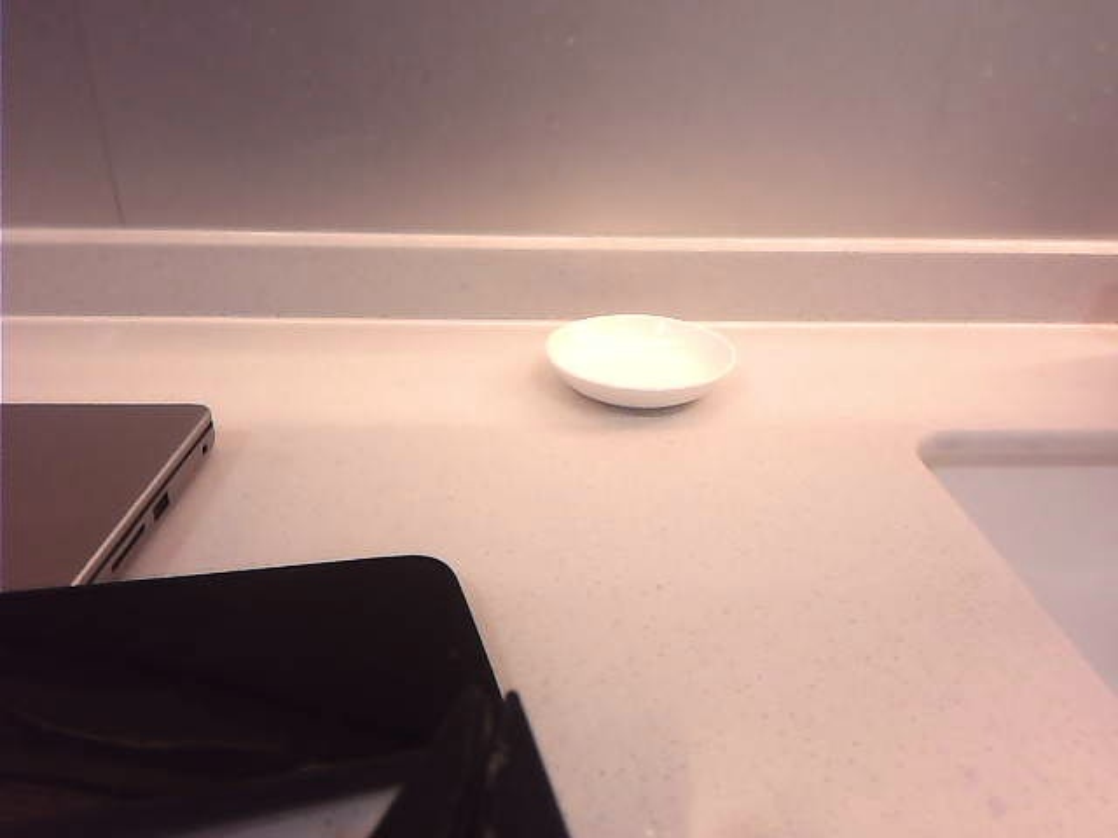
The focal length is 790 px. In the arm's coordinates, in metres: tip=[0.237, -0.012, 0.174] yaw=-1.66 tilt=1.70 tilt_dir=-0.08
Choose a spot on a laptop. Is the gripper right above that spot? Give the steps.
Laptop: pixel (91, 472)
Going straight down, the gripper lands: below the image
Offset right in the image ≈ -0.173 m
Offset up in the image ≈ 0.190 m
Image right, in the arm's axes = (cos(yaw), sin(yaw)) = (cos(-1.66), sin(-1.66)) = (-0.089, -0.996)
Image up, in the arm's axes = (-sin(yaw), cos(yaw)) = (0.996, -0.089)
Move = offset right × image right + offset up × image up = -0.173 × (-0.089, -0.996) + 0.190 × (0.996, -0.089) = (0.205, 0.155) m
Target = tip + move = (0.237, -0.012) + (0.205, 0.155) = (0.442, 0.143) m
Distance to move = √(0.205² + 0.155²) = 0.257 m
Lined up (within 0.02 m)? 0.257 ≥ 0.02, so no
